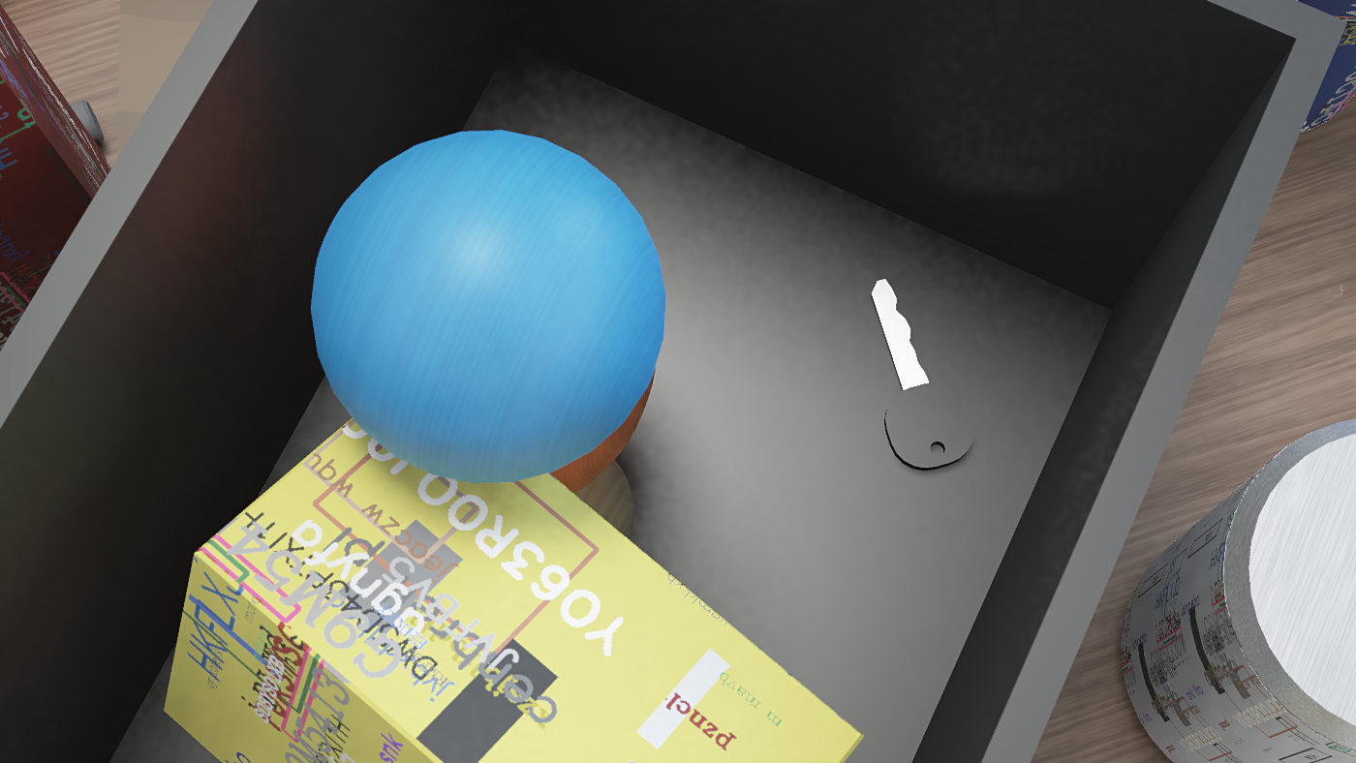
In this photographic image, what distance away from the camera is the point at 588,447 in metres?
0.38

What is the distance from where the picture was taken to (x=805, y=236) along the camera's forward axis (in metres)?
0.56

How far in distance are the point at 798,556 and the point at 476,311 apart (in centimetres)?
19.4

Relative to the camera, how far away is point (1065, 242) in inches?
20.59

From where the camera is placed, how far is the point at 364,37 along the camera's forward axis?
0.46 m

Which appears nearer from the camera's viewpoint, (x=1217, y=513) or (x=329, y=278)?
(x=329, y=278)

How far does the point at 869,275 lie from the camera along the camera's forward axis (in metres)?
0.55

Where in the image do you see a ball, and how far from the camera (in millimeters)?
(488,306), 357 millimeters

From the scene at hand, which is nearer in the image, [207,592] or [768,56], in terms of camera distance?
[207,592]

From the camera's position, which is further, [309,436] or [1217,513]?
[309,436]

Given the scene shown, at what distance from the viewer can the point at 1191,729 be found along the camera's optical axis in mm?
482

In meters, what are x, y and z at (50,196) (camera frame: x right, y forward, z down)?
(-0.130, 0.415, -0.038)

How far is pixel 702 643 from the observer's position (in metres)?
0.40

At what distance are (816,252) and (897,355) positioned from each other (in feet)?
0.12

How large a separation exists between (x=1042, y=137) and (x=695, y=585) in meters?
0.15

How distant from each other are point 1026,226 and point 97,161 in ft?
0.79

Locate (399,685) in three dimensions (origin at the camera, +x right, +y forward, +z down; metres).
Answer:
(-0.053, 0.380, 0.057)

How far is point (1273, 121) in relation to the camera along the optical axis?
1.261ft
